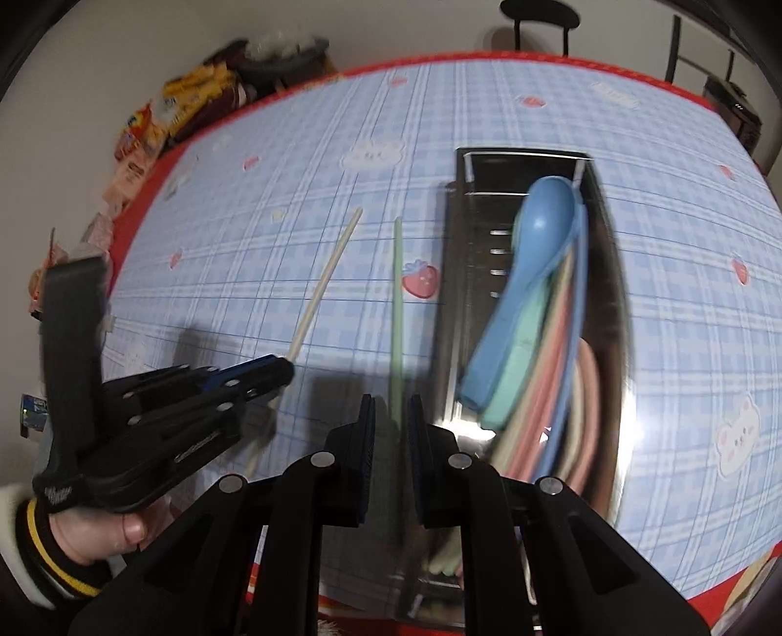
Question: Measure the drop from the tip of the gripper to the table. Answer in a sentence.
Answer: I'd estimate 1.8 inches.

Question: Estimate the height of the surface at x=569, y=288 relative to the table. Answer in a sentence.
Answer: Its height is 1.0 inches.

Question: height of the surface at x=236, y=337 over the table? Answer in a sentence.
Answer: Its height is 0.0 inches.

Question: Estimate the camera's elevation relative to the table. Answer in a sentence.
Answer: It's 6.9 inches up.

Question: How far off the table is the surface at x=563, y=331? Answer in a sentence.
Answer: Its height is 0.9 inches.

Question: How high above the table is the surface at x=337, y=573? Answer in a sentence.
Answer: Its height is 0.0 inches.

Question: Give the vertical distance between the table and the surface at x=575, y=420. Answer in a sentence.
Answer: It's 0.8 inches up.

